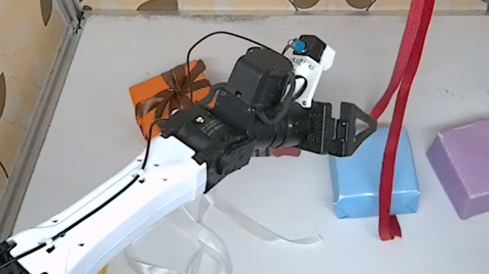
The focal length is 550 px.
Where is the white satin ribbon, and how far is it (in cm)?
(207, 266), 87.0 cm
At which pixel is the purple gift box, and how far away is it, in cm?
(482, 165), 90.2 cm
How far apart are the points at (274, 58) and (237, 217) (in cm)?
41.5
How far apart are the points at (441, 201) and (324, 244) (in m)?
0.21
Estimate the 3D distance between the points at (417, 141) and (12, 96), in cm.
75.7
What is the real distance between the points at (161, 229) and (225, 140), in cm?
41.9
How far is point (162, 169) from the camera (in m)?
0.52
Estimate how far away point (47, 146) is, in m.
1.02
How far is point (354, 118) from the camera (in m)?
0.68
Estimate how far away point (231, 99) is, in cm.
60.5
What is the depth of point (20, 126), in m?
1.08
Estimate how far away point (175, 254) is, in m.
0.90
